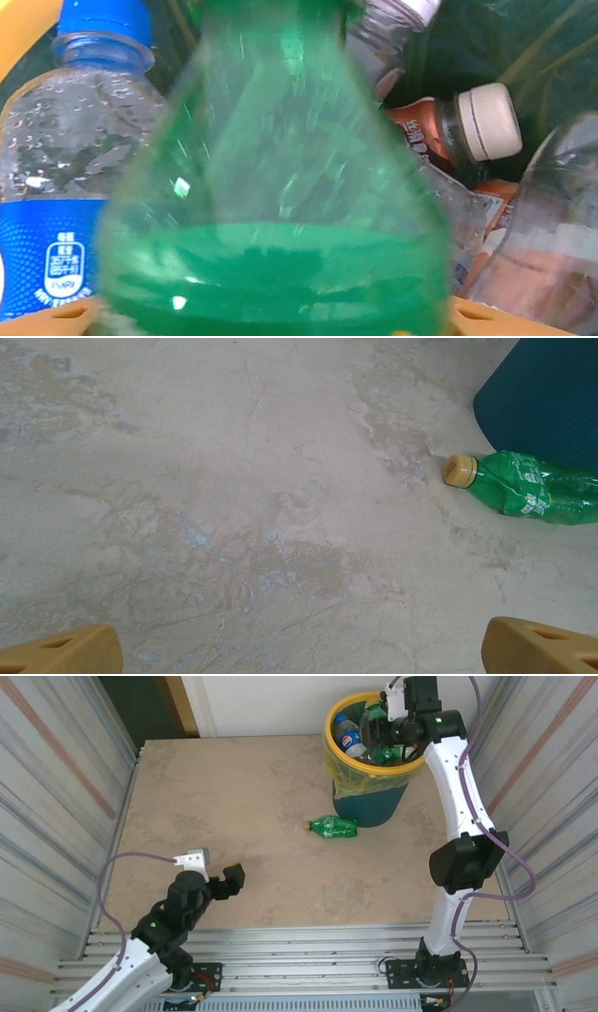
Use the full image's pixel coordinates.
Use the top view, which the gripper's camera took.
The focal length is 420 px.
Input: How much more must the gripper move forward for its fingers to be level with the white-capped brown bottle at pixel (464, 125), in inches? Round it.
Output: 4 in
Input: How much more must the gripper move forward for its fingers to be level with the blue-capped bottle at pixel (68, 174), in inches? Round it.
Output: 1 in
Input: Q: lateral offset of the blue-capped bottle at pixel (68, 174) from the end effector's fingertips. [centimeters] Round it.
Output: left 5 cm
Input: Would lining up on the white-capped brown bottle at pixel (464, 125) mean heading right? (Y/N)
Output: Y
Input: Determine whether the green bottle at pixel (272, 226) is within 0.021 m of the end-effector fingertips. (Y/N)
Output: N
